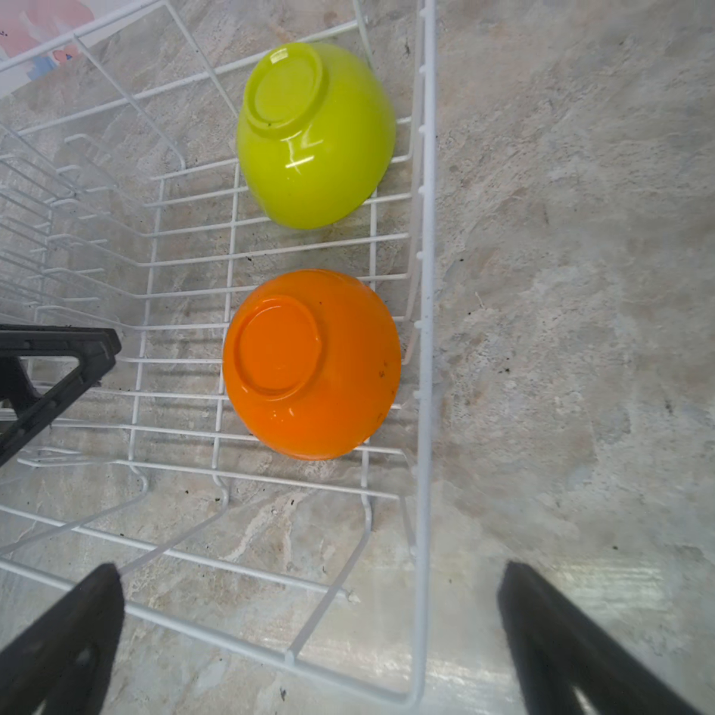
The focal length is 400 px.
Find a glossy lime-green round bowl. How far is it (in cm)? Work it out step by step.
Location: (316, 117)
Endpoints: (237, 135), (394, 135)
Size in the image = 394 − 237 = 157 px
True size ≈ 10.0 cm
Distance from the camera = focal length × true size / size in the image = 400 × 10.0 / 157 = 25.5 cm
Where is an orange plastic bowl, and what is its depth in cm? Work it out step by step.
Location: (313, 358)
Endpoints: (311, 270), (311, 459)
Size in the image = 459 − 270 = 189 px
True size ≈ 10.0 cm
Distance from the camera = focal length × true size / size in the image = 400 × 10.0 / 189 = 21.2 cm
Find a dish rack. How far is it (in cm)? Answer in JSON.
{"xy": [102, 221], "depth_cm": 41.0}
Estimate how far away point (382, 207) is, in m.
0.291
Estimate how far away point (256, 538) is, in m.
0.293
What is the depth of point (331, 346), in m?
0.209
